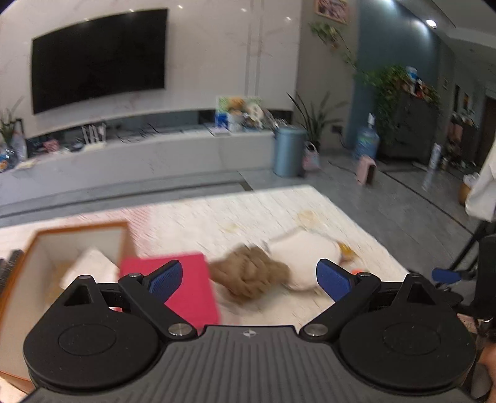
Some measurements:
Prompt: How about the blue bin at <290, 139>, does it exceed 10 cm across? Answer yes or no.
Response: Yes.

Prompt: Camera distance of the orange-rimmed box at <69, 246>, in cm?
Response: 33.5 cm.

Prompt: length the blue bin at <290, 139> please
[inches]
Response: 16.3 in.

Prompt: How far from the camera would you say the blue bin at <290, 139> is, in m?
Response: 1.724 m.

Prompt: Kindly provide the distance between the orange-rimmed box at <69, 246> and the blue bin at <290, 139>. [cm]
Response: 164.9 cm.

